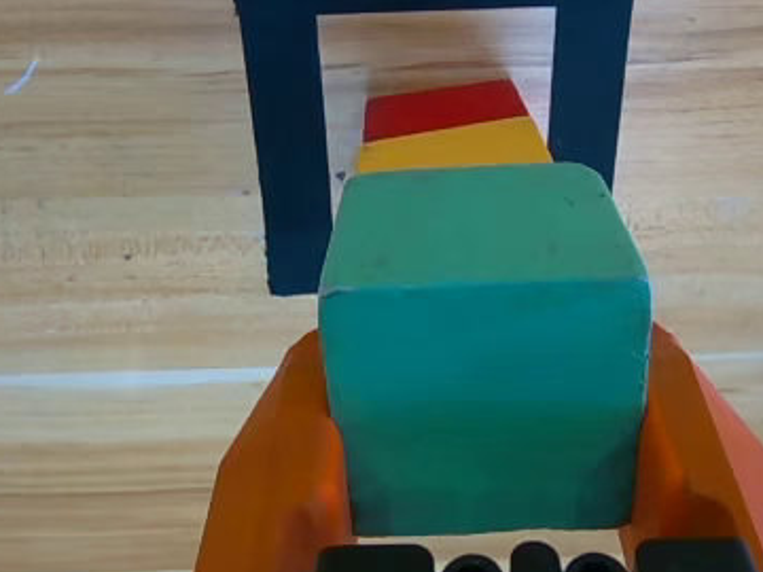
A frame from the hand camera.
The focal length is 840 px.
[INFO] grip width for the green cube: 4.2 cm
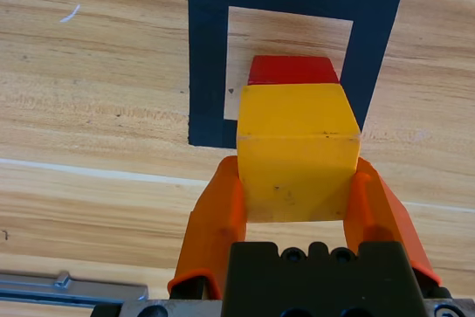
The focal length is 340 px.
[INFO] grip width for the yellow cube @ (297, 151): 4.2 cm
